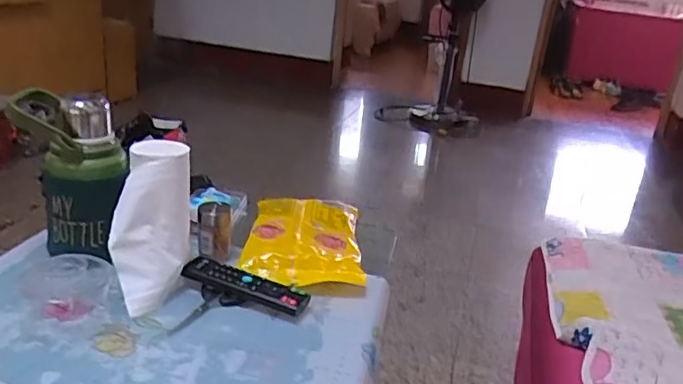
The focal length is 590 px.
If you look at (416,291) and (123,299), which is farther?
(416,291)

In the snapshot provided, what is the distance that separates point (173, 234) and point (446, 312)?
1.104 metres

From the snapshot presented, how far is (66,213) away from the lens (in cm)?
73.6

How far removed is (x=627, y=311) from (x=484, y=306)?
0.887m

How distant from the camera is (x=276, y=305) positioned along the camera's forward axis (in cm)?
70.4

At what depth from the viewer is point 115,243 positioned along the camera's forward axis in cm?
68.2

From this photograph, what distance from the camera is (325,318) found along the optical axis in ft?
2.372

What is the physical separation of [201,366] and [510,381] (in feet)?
3.209

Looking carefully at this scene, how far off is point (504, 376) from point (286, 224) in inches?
32.63

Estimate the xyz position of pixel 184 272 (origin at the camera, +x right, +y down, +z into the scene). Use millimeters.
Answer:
(-198, 101, 743)

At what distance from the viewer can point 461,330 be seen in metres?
1.587

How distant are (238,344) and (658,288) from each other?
0.741m

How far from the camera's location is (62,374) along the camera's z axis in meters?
0.577

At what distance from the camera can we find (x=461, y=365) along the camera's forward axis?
1523mm

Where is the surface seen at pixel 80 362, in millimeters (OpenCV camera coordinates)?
(-264, 173, 598)

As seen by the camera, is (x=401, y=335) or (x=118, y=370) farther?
(x=401, y=335)

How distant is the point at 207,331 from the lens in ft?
2.177

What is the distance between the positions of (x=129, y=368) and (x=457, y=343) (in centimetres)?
111.0

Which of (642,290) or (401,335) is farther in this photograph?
(401,335)

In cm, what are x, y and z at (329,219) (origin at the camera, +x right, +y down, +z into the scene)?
(-1.8, 4.0, 87.5)

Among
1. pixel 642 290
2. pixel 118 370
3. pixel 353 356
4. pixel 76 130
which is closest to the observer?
pixel 118 370

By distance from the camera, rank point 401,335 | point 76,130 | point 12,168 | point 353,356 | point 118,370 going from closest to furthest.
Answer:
point 118,370, point 353,356, point 76,130, point 401,335, point 12,168

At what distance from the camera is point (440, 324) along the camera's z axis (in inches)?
62.12
